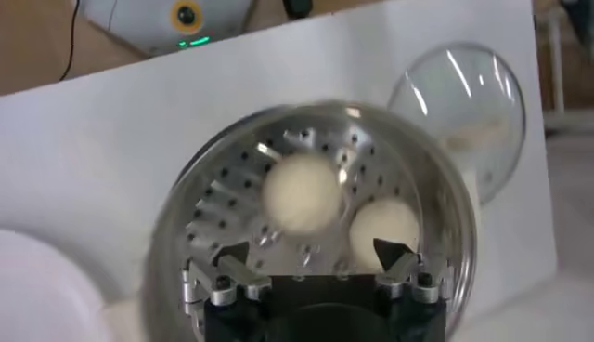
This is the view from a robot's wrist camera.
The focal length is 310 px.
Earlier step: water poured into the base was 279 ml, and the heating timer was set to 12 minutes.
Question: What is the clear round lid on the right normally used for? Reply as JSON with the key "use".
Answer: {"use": "covering a pot or pan"}

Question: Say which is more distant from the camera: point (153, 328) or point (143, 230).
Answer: point (143, 230)

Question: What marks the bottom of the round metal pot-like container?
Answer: Small dark holes

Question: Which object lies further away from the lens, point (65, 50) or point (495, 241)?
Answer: point (65, 50)

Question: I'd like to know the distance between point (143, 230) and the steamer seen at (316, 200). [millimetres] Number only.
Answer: 275

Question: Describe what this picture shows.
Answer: A gripper is above a metal steamer holding two round, pale bun-like items on a white table, with a clear lid to the right and part of a white round object at the left.

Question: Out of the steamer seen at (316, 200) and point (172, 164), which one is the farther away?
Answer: point (172, 164)

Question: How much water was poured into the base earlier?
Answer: 279 ml

